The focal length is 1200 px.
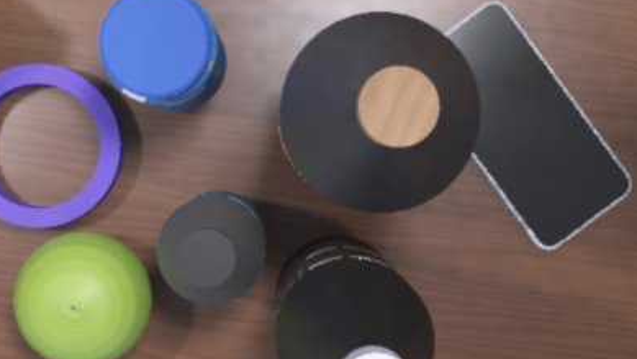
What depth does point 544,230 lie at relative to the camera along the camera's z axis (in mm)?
755

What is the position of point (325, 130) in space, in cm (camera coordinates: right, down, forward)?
(0.3, -2.0, 49.1)

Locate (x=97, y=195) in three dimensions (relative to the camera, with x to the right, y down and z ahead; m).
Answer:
(-0.134, 0.010, 0.728)

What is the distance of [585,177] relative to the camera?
755 millimetres

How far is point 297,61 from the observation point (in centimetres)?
52.0

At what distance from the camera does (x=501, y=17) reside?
0.750m

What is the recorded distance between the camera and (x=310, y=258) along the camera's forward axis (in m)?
0.659

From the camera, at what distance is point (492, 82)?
75.1cm

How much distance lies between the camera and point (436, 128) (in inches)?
18.89

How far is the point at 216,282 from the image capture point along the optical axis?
616 mm

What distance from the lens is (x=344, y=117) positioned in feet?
1.562
